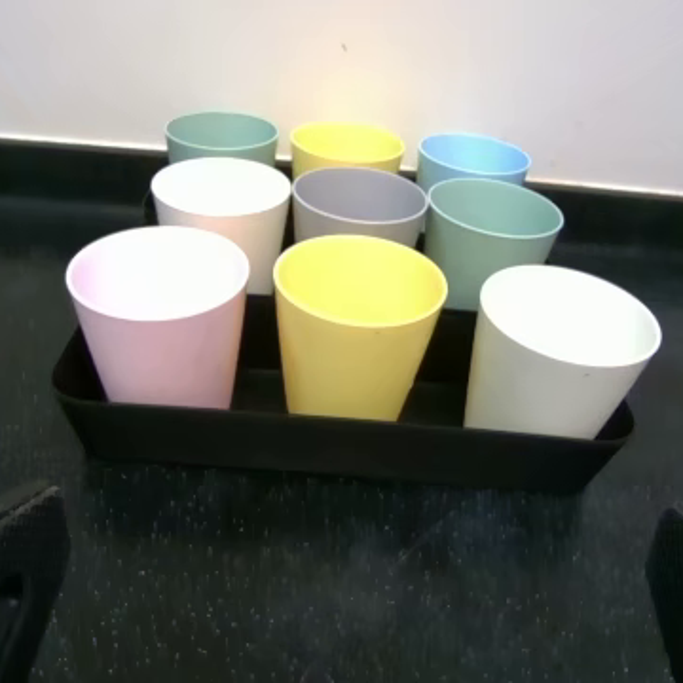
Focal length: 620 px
Q: A laser rangefinder at the camera fires one pulse that strikes both the white cup at [564, 329] and the green cup at [207, 126]. Does the reflection off the white cup at [564, 329] come back earlier?
A: Yes
Q: If someone looks at this photo as it is, which side, right or left, should they search for the green cup at [207, 126]?
A: Left
Q: Tapping the white cup at [564, 329] on its right side as the camera sees it: will that move the white cup at [564, 329] away from the yellow cup at [363, 287]?
A: No
Q: If this photo is mirrored horizontally, which side of the yellow cup at [363, 287] will the white cup at [564, 329] be on, left or right?
A: Left
Q: With depth measured from the camera, does `depth(the green cup at [207, 126]) < depth(the white cup at [564, 329])` hold?
A: No
